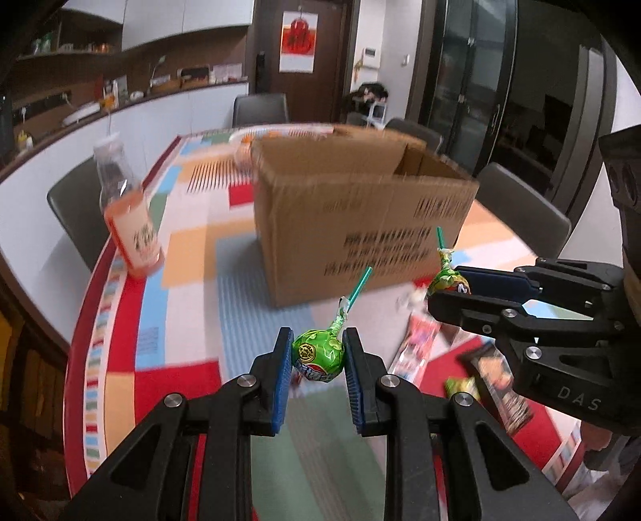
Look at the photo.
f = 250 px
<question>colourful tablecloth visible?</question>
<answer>Yes</answer>
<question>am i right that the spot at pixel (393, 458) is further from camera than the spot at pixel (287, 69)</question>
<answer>No</answer>
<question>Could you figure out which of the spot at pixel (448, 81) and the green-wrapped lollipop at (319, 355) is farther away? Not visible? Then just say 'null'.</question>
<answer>The spot at pixel (448, 81)</answer>
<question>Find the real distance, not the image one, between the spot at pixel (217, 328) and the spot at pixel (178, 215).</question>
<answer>Roughly 0.270 meters</answer>
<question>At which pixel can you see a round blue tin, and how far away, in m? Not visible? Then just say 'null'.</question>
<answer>null</answer>
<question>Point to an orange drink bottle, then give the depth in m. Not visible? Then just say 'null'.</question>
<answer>(128, 225), 0.232 meters</answer>
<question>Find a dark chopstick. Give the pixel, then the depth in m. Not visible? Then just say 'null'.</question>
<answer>null</answer>
